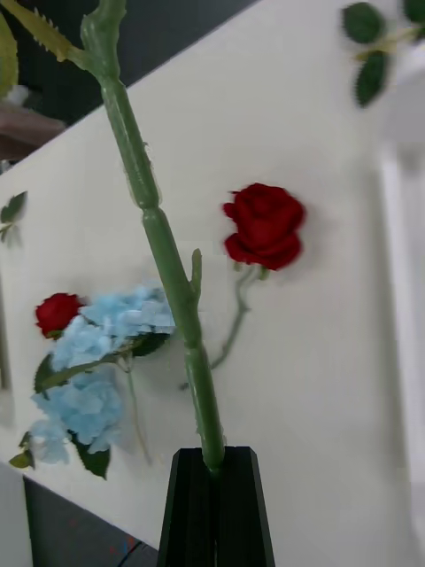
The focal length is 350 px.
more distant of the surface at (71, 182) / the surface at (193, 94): the surface at (71, 182)
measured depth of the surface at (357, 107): 0.33m
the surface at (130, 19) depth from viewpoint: 1.57m
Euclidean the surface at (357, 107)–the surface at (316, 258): 0.15m
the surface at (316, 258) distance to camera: 0.36m
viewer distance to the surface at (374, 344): 0.34m
